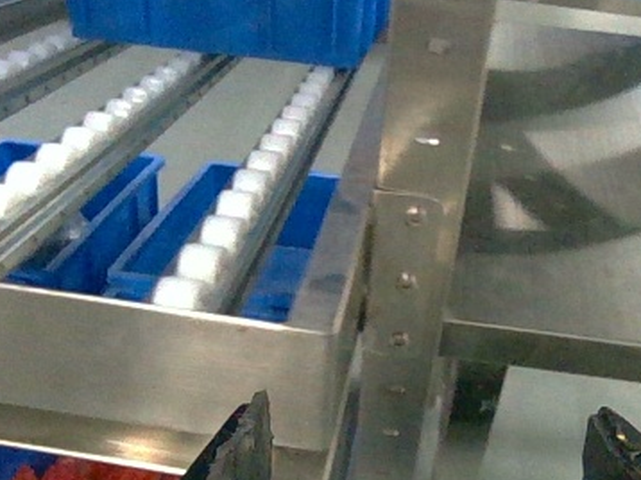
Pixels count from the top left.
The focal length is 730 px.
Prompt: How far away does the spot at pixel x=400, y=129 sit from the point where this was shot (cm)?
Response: That's 38.0 cm.

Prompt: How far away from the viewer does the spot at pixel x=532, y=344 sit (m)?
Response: 0.492 m from the camera.

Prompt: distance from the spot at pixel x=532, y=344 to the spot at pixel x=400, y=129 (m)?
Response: My estimate is 0.202 m.

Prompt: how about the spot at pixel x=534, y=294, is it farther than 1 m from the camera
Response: No

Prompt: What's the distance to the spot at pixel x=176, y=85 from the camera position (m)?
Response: Close to 0.706 m.

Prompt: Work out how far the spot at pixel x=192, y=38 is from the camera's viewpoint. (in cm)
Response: Roughly 76.5 cm from the viewpoint.

